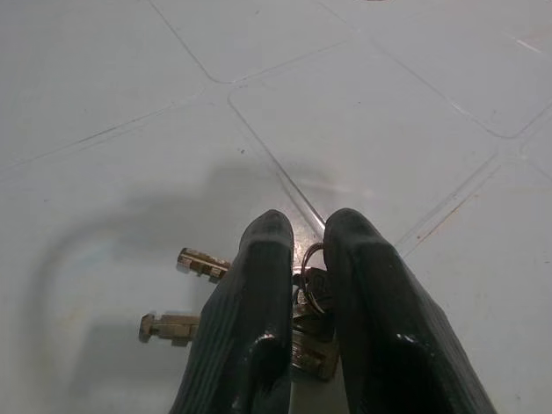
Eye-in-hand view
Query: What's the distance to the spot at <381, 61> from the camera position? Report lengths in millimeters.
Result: Depth: 196 mm.
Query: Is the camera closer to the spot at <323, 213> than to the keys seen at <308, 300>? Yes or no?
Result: no
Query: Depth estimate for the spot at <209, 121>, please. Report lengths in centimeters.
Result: Approximately 15.3 cm.
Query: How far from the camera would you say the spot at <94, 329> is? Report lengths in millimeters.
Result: About 96 mm.
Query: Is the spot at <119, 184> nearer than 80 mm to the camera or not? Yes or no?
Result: no
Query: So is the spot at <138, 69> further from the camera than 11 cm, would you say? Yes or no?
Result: yes
